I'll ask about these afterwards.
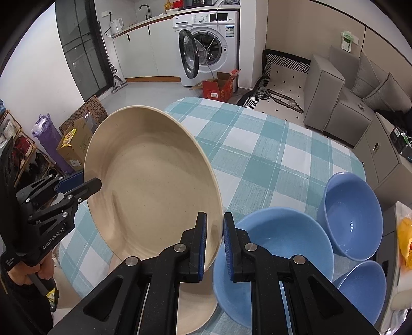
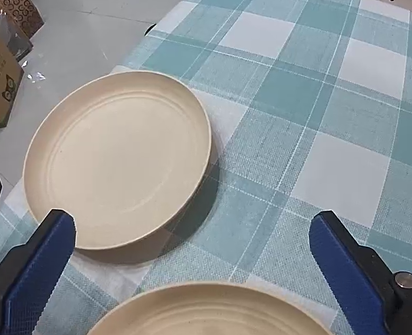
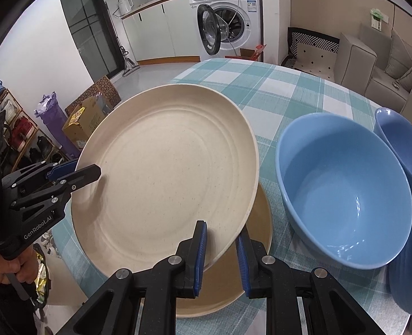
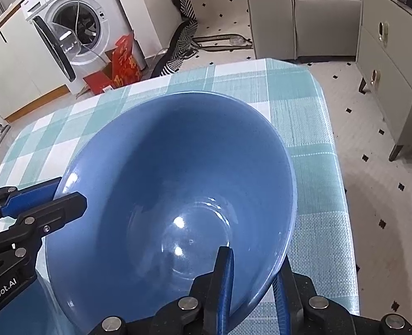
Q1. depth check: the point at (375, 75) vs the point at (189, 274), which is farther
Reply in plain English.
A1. The point at (375, 75) is deeper.

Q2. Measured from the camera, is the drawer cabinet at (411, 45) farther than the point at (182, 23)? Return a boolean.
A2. false

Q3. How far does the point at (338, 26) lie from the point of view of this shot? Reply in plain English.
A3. Roughly 0.838 meters.

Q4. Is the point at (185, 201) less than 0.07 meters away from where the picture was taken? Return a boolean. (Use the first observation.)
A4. false

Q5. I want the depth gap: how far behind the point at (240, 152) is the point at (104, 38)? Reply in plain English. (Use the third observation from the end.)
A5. 0.875 meters more distance.

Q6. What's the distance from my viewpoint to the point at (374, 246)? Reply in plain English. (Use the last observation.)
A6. Roughly 0.532 meters.

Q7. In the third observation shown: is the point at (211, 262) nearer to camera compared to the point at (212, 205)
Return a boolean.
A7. true

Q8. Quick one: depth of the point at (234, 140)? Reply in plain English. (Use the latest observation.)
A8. Maybe 0.173 meters.

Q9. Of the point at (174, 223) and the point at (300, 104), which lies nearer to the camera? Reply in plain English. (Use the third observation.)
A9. The point at (174, 223) is in front.

